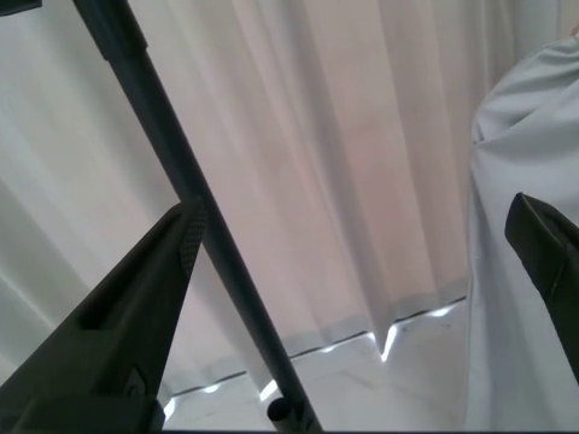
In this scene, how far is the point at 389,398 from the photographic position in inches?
43.95

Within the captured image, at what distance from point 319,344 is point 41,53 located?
1.096 m

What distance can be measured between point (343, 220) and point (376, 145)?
217mm

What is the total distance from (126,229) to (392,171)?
0.722 m

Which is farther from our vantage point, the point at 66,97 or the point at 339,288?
the point at 339,288

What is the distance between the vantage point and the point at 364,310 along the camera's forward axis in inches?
47.57

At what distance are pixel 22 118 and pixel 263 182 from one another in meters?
0.555

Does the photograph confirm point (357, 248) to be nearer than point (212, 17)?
No

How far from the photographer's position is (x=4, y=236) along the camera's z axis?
1047 mm

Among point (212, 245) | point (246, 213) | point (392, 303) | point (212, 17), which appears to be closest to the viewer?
point (212, 245)

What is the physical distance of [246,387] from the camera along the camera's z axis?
51.87 inches

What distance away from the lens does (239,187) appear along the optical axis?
1.036 m

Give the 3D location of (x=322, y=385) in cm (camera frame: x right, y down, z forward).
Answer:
(10.9, 53.5, 123.4)

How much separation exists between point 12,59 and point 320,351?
1.141 m

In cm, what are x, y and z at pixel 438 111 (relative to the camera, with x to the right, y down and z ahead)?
(38.1, -26.9, 96.7)

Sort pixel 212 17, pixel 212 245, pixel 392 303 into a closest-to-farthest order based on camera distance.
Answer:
pixel 212 245, pixel 212 17, pixel 392 303

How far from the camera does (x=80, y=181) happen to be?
100.4cm

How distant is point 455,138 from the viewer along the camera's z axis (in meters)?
1.005

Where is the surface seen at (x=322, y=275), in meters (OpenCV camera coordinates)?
(0.105, 0.179, 1.190)

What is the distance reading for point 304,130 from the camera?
0.945m

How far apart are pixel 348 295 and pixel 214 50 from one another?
796 mm

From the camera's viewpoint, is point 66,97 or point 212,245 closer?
point 212,245

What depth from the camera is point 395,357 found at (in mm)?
1220
